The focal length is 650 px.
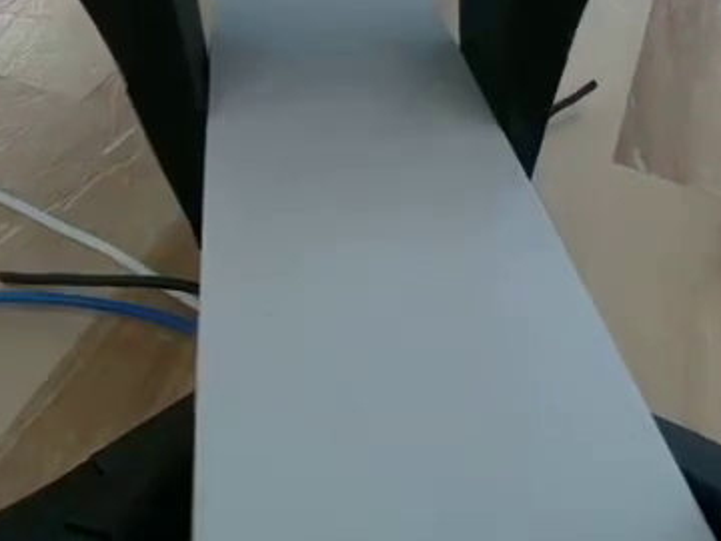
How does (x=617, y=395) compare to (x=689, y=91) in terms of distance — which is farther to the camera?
(x=689, y=91)

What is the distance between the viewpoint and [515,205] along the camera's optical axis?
94 millimetres

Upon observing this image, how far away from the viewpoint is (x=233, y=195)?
93 millimetres

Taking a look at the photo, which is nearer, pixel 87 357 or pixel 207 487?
pixel 207 487

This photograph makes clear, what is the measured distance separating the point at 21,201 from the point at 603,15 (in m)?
0.173

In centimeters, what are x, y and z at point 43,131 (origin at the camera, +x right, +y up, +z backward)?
(-7.4, 3.2, -14.9)

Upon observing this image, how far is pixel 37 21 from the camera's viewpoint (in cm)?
17.3

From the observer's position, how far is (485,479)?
6.6 centimetres

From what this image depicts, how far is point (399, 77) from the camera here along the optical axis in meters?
0.115

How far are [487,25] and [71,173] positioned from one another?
93 millimetres

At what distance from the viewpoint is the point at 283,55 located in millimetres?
119

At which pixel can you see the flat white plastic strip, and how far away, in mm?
(397, 333), 78 mm

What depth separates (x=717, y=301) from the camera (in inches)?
5.47

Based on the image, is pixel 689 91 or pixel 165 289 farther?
pixel 689 91

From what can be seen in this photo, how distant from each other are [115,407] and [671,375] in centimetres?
10.5

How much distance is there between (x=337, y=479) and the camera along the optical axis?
0.066 m

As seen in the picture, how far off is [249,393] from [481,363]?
0.027 metres

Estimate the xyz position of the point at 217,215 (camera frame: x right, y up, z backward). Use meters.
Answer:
(-0.020, 0.008, -0.090)
